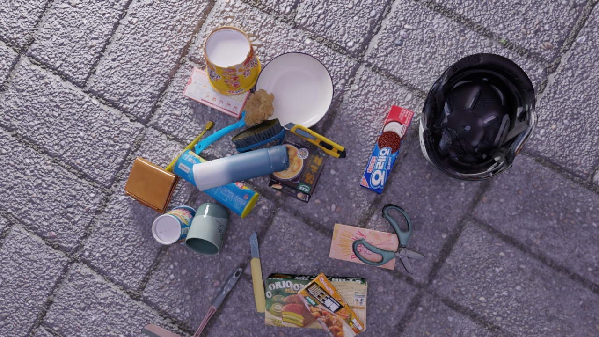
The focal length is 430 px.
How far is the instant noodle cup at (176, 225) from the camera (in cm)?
104.2
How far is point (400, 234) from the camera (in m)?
0.99
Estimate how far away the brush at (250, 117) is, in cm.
103.6
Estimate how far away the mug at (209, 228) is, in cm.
103.8
